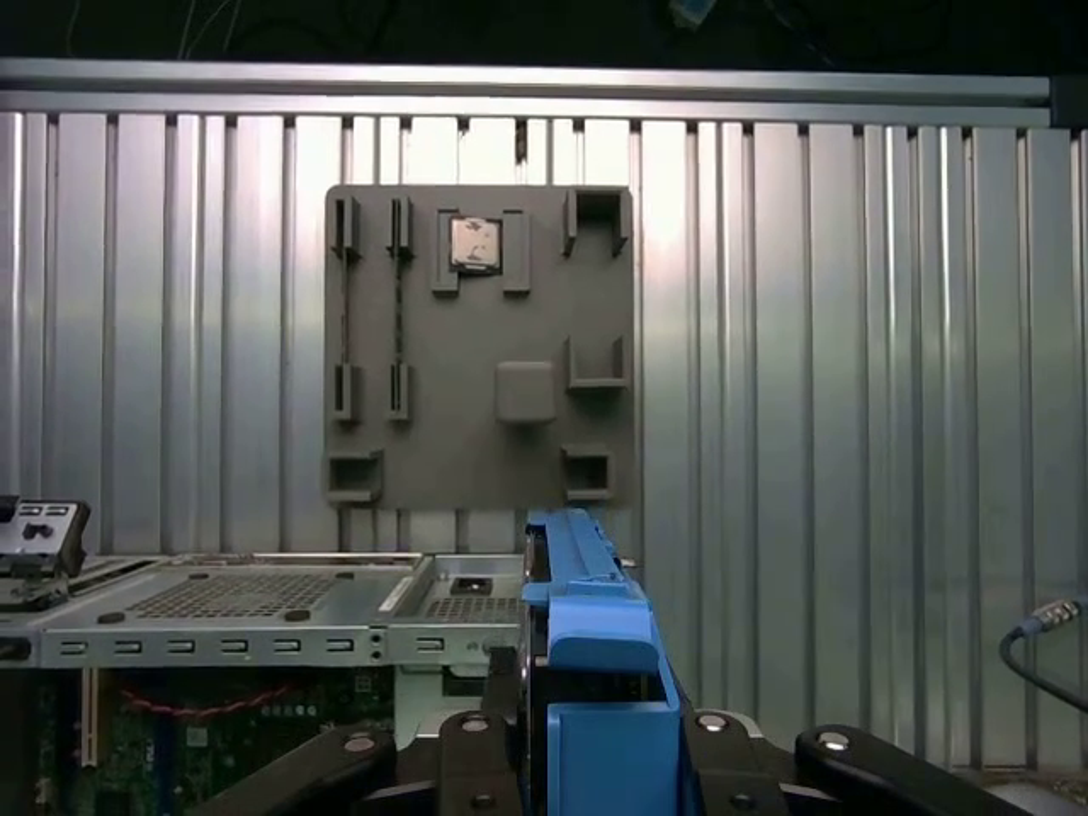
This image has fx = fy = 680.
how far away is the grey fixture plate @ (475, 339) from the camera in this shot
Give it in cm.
45.2 cm
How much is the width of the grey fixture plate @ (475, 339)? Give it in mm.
203 mm
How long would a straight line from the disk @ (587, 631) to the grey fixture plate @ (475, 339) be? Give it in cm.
35.4 cm
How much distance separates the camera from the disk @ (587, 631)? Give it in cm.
11.4 cm
